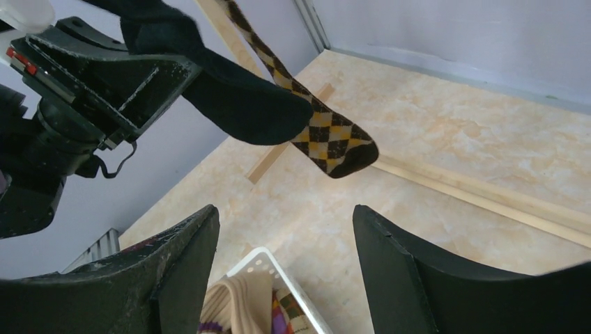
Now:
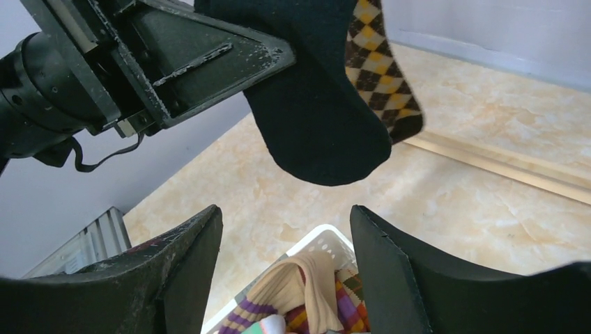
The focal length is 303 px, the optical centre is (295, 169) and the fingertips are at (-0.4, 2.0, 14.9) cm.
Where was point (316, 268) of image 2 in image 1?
[247, 289]
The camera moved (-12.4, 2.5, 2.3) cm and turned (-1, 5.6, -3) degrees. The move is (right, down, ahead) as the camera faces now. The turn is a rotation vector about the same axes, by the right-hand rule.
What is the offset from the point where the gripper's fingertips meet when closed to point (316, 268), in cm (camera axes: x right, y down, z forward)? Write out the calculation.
Same point in image 1: (247, 289)
Lens distortion: small
Corrected for the turn = (247, 289) rotated by (1, -5.6, 3) degrees = (210, 282)
Disparity in x = 210 - 316 = -106 px
Pixels from centre = 210 - 295 = -85 px
Depth = (focal length × move right - pixels from centre × move ahead) / disparity = (303 × (-12.4) - (-85) × 2.3) / (-106) = (-3757.2 - (-195.5)) / (-106) = -3561.7 / (-106) = 33.6 cm
Right of the camera = (x - centre x) × depth / focal length = (316 - 295) × 33.6 / 303 = 2.3 cm
Down from the camera = (y - centre y) × depth / focal length = (268 - 169) × 33.6 / 303 = 11.0 cm
From the fingertips = (right, down, depth) - fingertips = (2.3, 11.0, 33.6) - (-0.4, 2.0, 14.9) = (2.7, 9.0, 18.7) cm
Is that point where the fingertips would close? no
